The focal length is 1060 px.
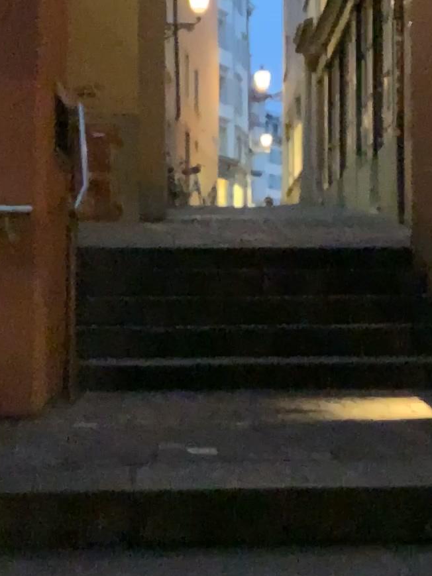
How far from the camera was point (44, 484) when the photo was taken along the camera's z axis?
2.94 m

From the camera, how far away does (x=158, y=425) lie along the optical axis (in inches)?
152

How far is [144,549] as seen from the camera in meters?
2.85

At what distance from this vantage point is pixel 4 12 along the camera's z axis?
169 inches

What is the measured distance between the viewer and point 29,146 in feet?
14.2

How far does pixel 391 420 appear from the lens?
13.3ft

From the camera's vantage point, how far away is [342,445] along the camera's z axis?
11.6 feet
